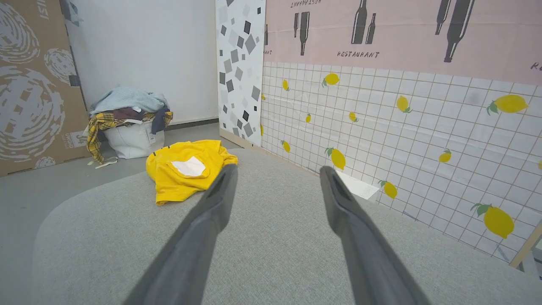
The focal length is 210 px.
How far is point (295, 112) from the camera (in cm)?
113.4
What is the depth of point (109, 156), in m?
1.37
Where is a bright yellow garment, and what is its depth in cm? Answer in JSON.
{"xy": [178, 185], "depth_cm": 40.3}
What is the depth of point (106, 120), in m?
1.19
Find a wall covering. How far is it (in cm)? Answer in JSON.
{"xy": [401, 103], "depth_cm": 75.9}
